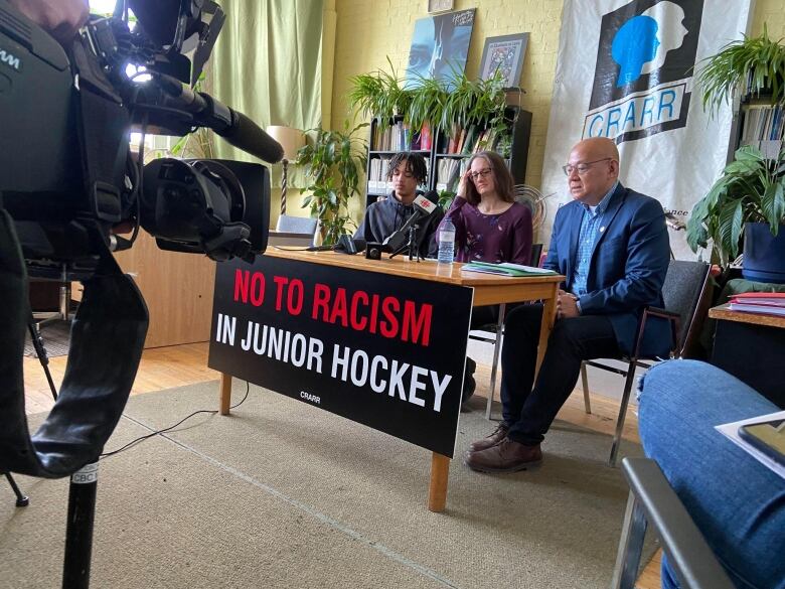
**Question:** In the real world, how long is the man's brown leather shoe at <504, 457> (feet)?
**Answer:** ~0.8 ft

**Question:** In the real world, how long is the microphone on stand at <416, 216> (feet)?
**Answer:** ~0.8 ft

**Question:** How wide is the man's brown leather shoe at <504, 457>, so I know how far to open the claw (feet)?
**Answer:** ~0.3 ft

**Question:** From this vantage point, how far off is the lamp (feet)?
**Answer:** ~14.3 ft

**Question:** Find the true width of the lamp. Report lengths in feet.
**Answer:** ~0.8 ft

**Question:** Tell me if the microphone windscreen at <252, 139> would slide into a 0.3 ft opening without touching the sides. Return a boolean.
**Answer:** True

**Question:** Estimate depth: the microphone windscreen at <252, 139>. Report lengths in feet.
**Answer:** ~3.7 ft

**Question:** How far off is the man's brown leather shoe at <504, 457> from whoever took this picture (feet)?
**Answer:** ~6.8 ft

